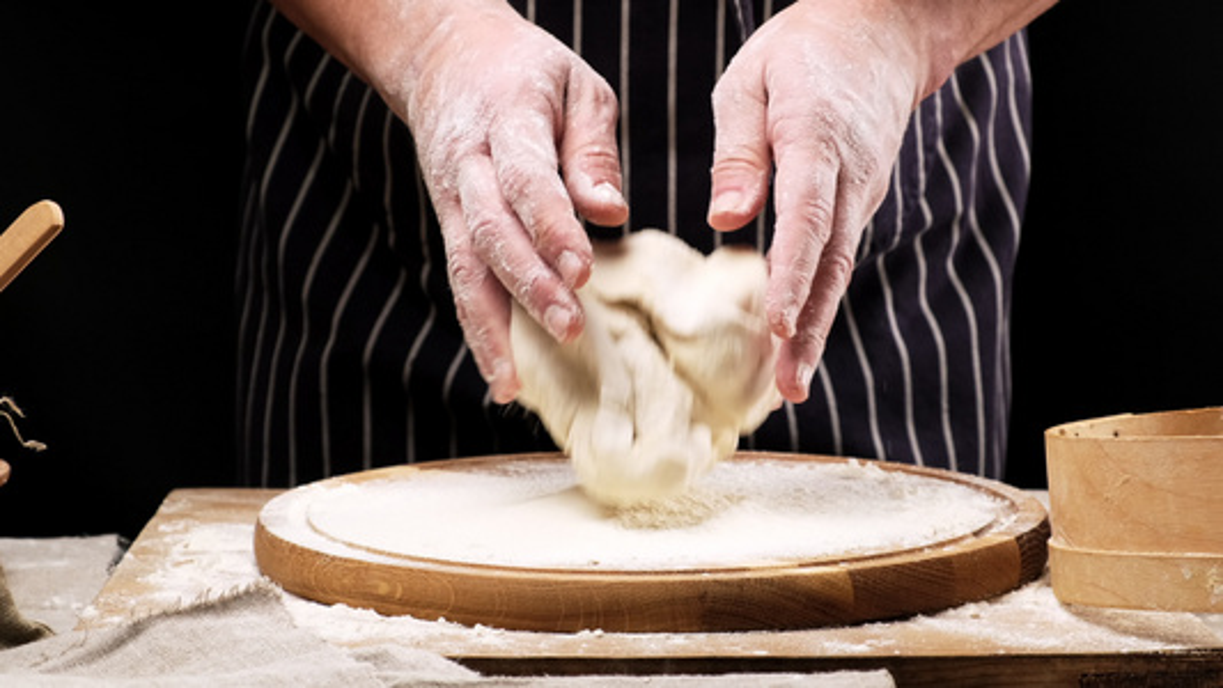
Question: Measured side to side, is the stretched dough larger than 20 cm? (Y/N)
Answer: N.

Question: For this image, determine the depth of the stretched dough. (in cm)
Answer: 98.4 cm.

